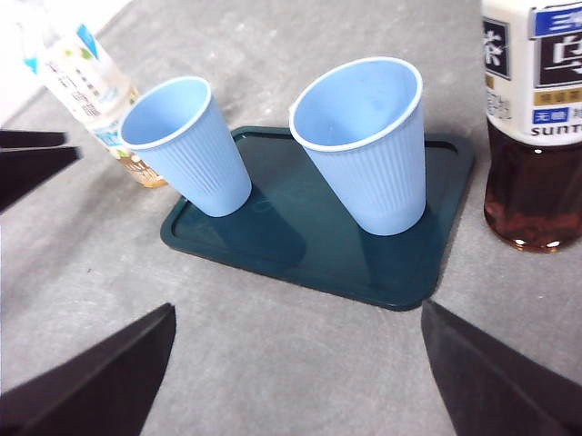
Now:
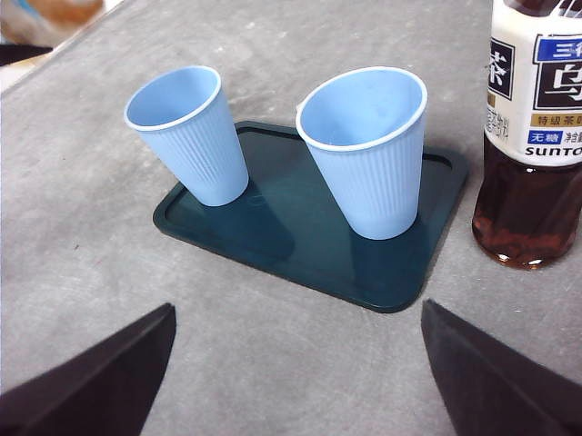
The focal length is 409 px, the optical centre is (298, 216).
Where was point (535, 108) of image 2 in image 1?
[536, 86]
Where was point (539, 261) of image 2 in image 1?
[558, 242]
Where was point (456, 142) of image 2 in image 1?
[459, 125]
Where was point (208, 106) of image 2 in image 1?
[201, 117]
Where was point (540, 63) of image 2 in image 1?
[537, 38]
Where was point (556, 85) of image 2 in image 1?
[556, 60]
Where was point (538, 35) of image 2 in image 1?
[532, 9]
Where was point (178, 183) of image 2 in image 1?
[182, 197]
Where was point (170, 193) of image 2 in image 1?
[175, 207]
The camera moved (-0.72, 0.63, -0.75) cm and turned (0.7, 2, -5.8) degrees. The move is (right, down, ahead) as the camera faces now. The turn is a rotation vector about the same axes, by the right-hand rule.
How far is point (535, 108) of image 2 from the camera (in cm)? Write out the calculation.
Match in image 1: (536, 86)
Lens distortion: small
Without the rotation = (536, 86) rotated by (-0.7, -2, 5.8) degrees = (528, 117)
Shift in y = 117 − 108 = 9 px, too small to triangulate
Depth ≈ 18.9 cm
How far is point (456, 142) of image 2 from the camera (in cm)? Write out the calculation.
Match in image 1: (459, 125)
Lens distortion: small
Without the rotation = (459, 125) rotated by (-0.7, -2, 5.8) degrees = (450, 147)
Shift in x = 450 − 456 = -6 px, too small to triangulate
Depth ≈ 37.7 cm
